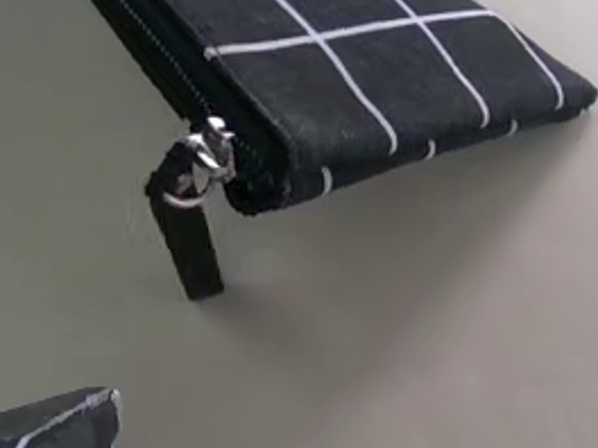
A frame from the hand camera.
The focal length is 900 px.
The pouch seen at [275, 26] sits 0.182m from the camera.
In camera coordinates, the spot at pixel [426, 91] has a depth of 0.192m.
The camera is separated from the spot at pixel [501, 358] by 0.196m.
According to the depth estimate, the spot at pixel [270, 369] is 0.200m from the camera.
